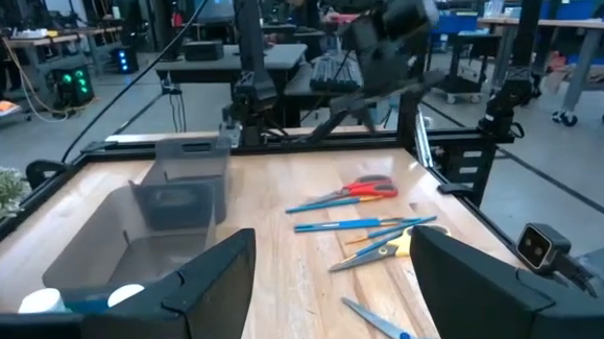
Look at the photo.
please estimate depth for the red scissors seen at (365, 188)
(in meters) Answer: It's about 0.611m away.
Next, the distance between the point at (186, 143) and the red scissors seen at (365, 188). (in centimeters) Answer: That's roughly 34.8cm.
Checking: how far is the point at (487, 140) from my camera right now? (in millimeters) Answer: I'd say 814mm.
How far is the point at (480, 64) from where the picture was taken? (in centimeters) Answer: Close to 409.6cm.
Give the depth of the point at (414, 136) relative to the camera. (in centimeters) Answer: Depth: 75.7cm.
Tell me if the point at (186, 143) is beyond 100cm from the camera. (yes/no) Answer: no
